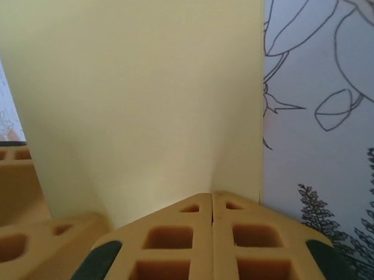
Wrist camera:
(1) Compute the x-y correction (gripper frame, no approach) needed to point the gripper at the paper at (136, 55).
Solution: 23 millimetres to the left and 45 millimetres up, then it's aligned.
(2) How far in the gripper's pointing direction does the paper at (136, 55) lie beyond the fingertips?
Solution: I'd say 15 millimetres.
